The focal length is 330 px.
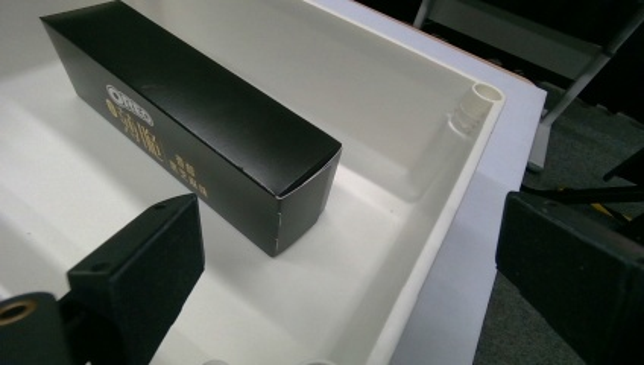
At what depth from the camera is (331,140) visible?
0.164 meters

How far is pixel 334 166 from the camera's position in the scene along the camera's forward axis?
17.0cm

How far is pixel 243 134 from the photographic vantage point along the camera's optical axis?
15.6 cm

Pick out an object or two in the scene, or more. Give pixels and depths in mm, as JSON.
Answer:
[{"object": "black box", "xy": [198, 128], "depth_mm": 153}]

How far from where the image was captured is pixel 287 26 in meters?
0.229

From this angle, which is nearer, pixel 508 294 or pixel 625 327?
pixel 625 327

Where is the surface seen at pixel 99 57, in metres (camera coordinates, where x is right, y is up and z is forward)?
(-0.118, 0.067, 0.175)

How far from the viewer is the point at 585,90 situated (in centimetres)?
198.7

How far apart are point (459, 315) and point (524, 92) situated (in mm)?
300

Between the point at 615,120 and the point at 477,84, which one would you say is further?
the point at 615,120

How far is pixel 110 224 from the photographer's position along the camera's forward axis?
0.174 meters

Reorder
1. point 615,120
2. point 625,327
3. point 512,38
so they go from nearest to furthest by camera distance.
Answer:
1. point 625,327
2. point 512,38
3. point 615,120

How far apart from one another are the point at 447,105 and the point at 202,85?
0.142 m

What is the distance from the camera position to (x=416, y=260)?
0.101m

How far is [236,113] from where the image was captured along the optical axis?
0.538 feet

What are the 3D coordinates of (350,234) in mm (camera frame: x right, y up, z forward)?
(17, -32, 199)

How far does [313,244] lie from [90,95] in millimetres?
172

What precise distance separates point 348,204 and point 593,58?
183.7 centimetres
